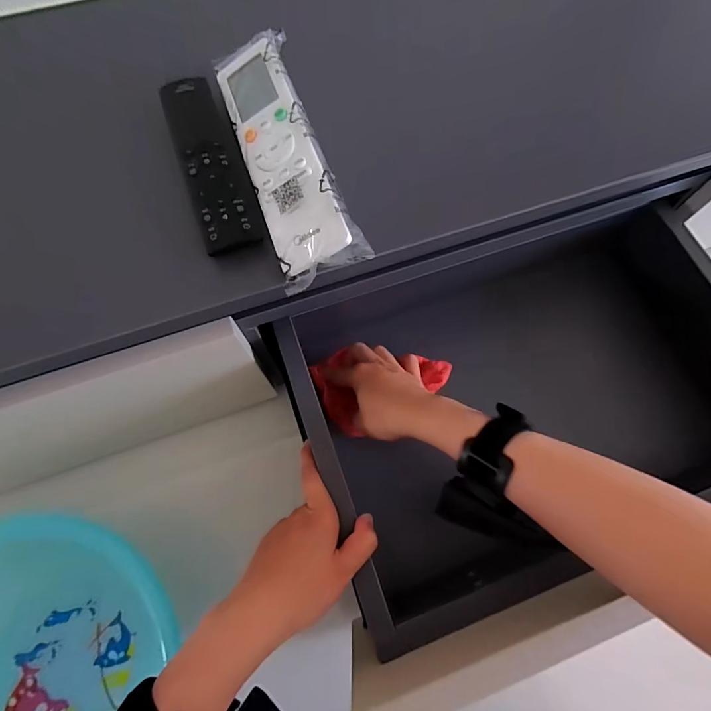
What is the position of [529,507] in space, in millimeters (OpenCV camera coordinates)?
(111, 96, 250)

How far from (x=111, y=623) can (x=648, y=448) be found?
0.652 meters

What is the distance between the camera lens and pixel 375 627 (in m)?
0.288

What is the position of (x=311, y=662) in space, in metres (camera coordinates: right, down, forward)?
(-0.051, 0.358, 0.460)

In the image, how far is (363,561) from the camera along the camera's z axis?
0.935 ft

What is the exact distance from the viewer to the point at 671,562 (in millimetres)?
206

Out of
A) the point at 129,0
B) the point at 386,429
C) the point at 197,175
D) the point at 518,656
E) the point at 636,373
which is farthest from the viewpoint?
the point at 129,0

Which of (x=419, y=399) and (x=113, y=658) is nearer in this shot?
(x=419, y=399)

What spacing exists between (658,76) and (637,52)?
0.093m

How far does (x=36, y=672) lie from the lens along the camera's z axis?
385mm

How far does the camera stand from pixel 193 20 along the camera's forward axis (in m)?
0.641

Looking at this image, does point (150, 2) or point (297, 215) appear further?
point (150, 2)

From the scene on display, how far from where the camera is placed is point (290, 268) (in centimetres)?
24.9

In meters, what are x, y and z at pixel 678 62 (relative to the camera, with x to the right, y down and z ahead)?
(0.882, -0.799, 1.075)

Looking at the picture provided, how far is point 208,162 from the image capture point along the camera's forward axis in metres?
0.276

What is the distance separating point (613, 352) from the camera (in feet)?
1.704

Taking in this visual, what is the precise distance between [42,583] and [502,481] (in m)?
0.531

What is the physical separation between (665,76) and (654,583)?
4.796 ft

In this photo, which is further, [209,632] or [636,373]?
[636,373]

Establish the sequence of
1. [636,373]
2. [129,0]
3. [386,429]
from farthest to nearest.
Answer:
[129,0] → [636,373] → [386,429]

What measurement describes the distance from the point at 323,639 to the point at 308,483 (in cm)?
28.7

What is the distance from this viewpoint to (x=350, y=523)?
30.6cm

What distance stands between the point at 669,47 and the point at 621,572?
4.806 feet
